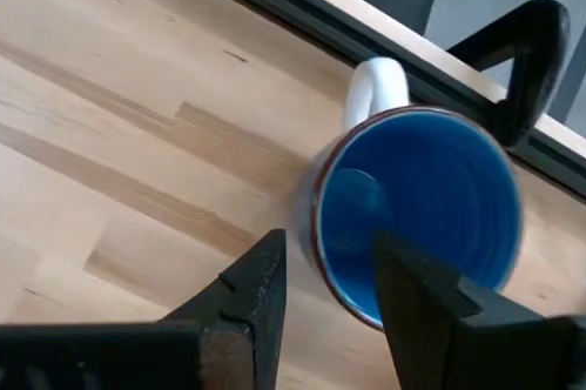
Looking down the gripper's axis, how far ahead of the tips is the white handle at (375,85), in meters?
0.074 m

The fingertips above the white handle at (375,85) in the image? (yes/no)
no

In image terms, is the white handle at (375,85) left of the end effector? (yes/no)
no

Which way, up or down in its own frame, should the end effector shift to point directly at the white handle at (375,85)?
up

